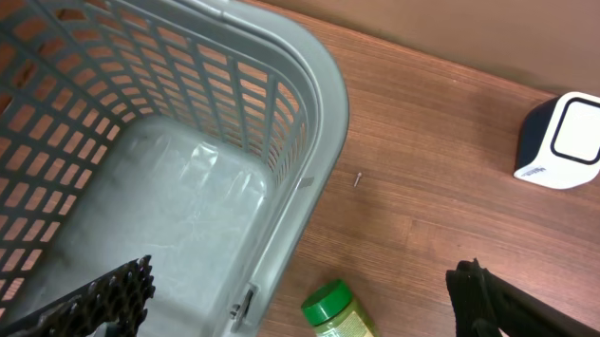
[request] I need the actual distance from the spot at 236,89 to the spot at 459,108, not the on-screen one. In centimetres, please.
[reply] I'd say 39 cm.
[request] Does the spot at 459,108 sit beyond the 82 cm mark from the camera?
[reply] No
[request] Taking the spot at 236,89 as the closer one, how much farther is the spot at 555,121 (centimetres)?
[reply] 15 cm more distance.
[request] camera to the spot at 123,173 distance pls
In centimetres, please.
[reply] That's 42 cm.
[request] please estimate depth for the spot at 83,177
In centimetres, please.
[reply] Looks like 39 cm.
